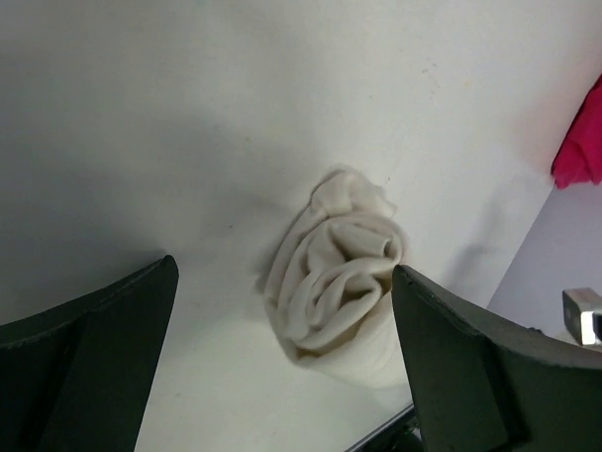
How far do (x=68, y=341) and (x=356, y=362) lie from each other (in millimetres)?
133

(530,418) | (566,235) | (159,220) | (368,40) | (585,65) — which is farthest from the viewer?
(566,235)

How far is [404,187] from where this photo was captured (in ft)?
0.872

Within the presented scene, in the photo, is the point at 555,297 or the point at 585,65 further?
the point at 555,297

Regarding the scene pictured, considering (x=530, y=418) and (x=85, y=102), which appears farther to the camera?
(x=85, y=102)

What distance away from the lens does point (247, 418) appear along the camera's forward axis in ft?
0.833

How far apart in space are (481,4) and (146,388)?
266 millimetres

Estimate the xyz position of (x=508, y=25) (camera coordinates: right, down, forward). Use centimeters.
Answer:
(14.4, -14.0, 26.7)

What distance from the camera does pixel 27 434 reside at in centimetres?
7.1

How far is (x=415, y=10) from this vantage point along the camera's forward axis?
189 mm

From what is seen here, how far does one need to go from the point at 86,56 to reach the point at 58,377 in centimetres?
8.0

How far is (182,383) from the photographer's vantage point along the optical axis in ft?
0.628

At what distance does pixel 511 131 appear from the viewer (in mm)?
373

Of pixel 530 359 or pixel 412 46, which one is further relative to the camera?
pixel 412 46

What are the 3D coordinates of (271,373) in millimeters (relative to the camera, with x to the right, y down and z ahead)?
(-19, 95, 250)

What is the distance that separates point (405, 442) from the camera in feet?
1.896

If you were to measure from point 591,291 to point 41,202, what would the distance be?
0.421m

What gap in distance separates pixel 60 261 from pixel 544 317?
2.702 ft

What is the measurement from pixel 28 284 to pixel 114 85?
0.067 meters

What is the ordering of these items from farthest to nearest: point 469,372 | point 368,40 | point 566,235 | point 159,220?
point 566,235, point 368,40, point 159,220, point 469,372

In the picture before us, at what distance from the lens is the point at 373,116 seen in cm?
20.4

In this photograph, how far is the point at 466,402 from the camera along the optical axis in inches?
3.25

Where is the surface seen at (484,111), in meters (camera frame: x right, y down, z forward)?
(0.145, -0.091, 0.305)
